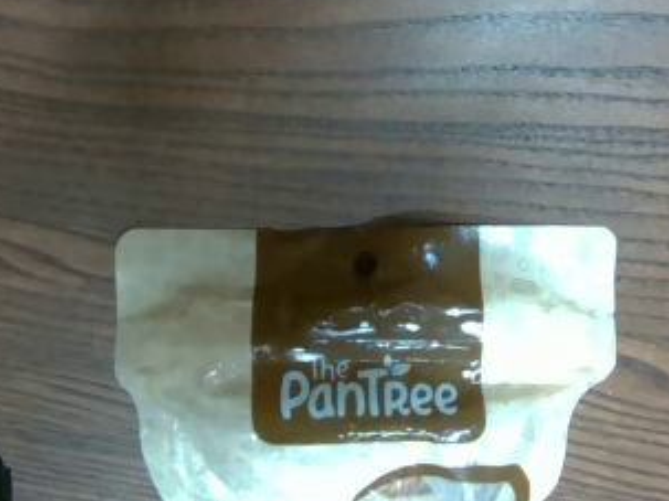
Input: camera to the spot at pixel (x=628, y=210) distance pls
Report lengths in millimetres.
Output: 219 millimetres.
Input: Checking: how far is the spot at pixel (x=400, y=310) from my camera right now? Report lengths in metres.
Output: 0.216 metres.
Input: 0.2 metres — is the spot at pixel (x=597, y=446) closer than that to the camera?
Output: No.
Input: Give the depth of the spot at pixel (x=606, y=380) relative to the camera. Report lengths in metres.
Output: 0.239 metres.
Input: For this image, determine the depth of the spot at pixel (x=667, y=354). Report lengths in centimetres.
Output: 23.4 centimetres.
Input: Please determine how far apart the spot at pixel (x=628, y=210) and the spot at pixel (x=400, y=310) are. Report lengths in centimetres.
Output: 7.8 centimetres.
